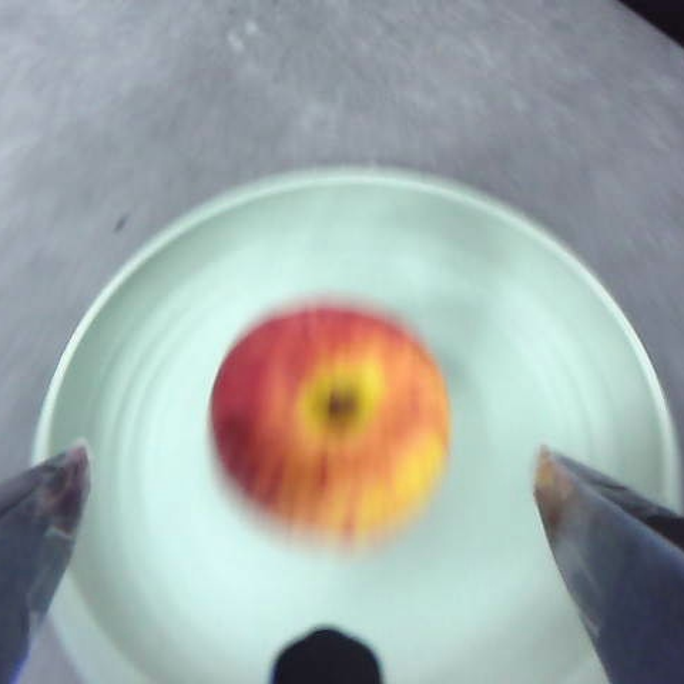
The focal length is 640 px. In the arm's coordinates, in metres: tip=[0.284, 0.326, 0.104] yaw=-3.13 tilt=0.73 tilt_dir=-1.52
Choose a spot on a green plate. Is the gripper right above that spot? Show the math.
Green plate: at (183, 590)
Where the gripper would land: (319, 483)
Offset right in the image: about -0.046 m
Offset up in the image: about -0.026 m
Image right, in the arm's axes = (cos(yaw), sin(yaw)) = (cos(-3.13), sin(-3.13)) = (-1.000, -0.012)
Image up, in the arm's axes = (-sin(yaw), cos(yaw)) = (0.012, -1.000)
Move = offset right * image right + offset up * image up = -0.046 * (-1.000, -0.012) + (-0.026) * (0.012, -1.000) = (0.046, 0.027) m
Target = tip + move = (0.284, 0.326) + (0.046, 0.027) = (0.330, 0.353) m
Distance to move = sqrt(0.046^2 + 0.027^2) = 0.053 m
Lined up (within 0.02 m)? 0.053 >= 0.02, so no
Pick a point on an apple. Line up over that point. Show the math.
Apple: at (331, 413)
Where the gripper would land: (319, 483)
Offset right in the image: about 0.003 m
Offset up in the image: about 0.016 m
Image right, in the arm's axes = (cos(yaw), sin(yaw)) = (cos(-3.13), sin(-3.13)) = (-1.000, -0.012)
Image up, in the arm's axes = (-sin(yaw), cos(yaw)) = (0.012, -1.000)
Move = offset right * image right + offset up * image up = 0.003 * (-1.000, -0.012) + 0.016 * (0.012, -1.000) = (-0.003, -0.016) m
Target = tip + move = (0.284, 0.326) + (-0.003, -0.016) = (0.281, 0.310) m
Distance to move = sqrt((-0.003)^2 + (-0.016)^2) = 0.016 m
Lined up before the move (within 0.02 m)? 0.016 < 0.02, so yes
